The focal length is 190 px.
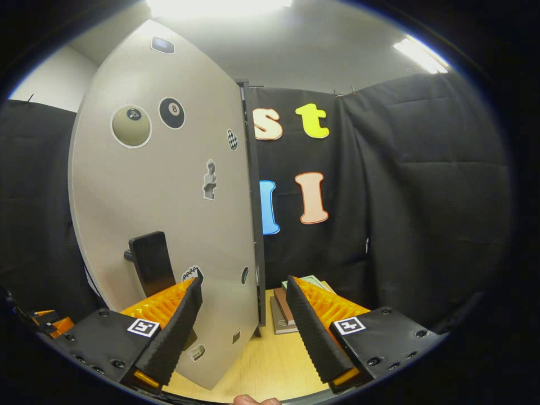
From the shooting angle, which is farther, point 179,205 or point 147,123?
point 179,205

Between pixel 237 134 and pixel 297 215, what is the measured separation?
651 millimetres

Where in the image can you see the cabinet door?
[162, 225]

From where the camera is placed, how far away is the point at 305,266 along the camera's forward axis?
2.972 feet

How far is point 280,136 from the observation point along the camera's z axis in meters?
0.906

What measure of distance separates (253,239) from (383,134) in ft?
2.996

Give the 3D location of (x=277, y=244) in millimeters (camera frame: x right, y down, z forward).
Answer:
(39, 241, 876)

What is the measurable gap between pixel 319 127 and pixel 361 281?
3.439ft

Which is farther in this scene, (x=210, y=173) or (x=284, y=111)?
(x=284, y=111)

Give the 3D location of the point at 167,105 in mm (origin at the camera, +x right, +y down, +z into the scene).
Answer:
(-115, -134, 157)

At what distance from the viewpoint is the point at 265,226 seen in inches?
33.87

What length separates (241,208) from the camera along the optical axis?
34.1 centimetres

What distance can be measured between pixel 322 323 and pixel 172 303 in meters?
0.096

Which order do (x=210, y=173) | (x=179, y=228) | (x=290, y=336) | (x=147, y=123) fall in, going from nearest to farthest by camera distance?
(x=147, y=123), (x=179, y=228), (x=210, y=173), (x=290, y=336)

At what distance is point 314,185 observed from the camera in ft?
3.062

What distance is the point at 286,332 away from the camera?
0.486m

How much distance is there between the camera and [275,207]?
2.885ft

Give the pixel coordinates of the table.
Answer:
[268, 365]

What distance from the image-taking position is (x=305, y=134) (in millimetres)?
943
